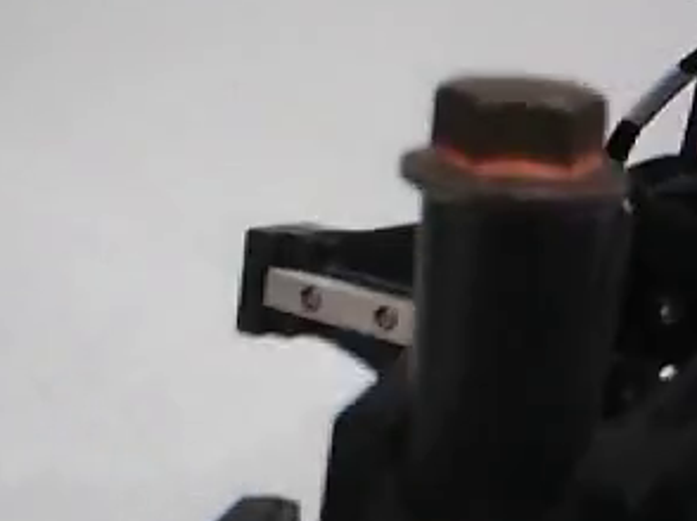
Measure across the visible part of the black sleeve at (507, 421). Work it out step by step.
Physical size ~ 1.8 cm
Edge pixels: (410, 423), (595, 420)
Size in the image = sqrt((595 - 410)**2 + (423 - 420)**2) = 185 px
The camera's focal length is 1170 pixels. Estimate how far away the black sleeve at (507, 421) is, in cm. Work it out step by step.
Distance from the camera = focal length * physical size / size in the image = 1170 * 1.8 / 185 = 11.4 cm
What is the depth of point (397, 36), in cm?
74.3
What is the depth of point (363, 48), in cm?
75.4
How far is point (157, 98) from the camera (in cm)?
81.7
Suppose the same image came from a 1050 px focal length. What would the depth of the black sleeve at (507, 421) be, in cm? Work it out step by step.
Distance from the camera = focal length * physical size / size in the image = 1050 * 1.8 / 185 = 10.2 cm
